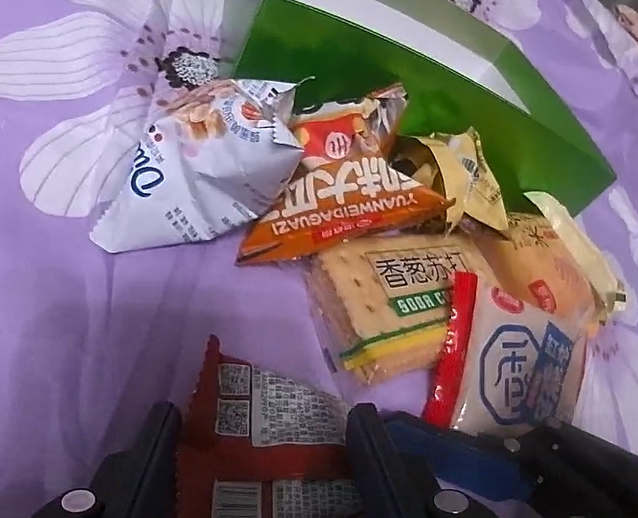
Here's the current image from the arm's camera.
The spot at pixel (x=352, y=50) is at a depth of 0.19 m.
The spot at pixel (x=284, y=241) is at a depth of 0.17 m.
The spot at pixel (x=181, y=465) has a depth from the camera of 0.10 m.
